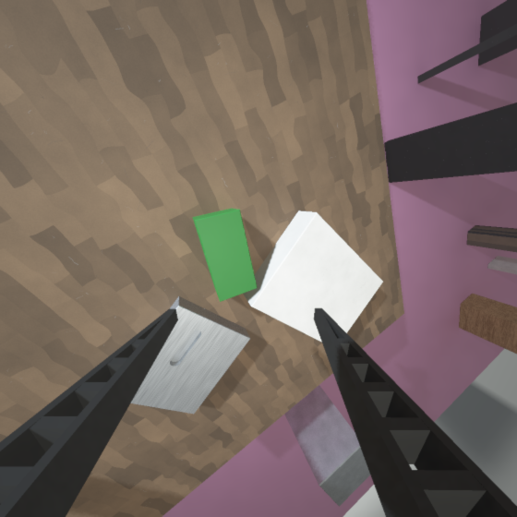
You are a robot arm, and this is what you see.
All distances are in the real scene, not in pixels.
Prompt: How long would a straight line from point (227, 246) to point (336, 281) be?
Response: Around 154 mm

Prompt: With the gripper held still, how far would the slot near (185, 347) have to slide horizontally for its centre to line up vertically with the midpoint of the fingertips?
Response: Around 104 mm

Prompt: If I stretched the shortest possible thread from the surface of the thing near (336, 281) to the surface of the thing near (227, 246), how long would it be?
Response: Around 7 mm

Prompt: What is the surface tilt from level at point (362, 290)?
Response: Around 0 degrees

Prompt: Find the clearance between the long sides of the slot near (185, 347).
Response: Around 12 mm

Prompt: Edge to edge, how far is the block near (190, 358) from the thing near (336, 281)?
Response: Around 41 mm

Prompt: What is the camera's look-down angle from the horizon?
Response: Around 63 degrees

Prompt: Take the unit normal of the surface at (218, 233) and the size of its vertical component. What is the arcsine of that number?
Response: Around 90 degrees

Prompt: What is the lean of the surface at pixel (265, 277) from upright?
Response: Around 1 degree

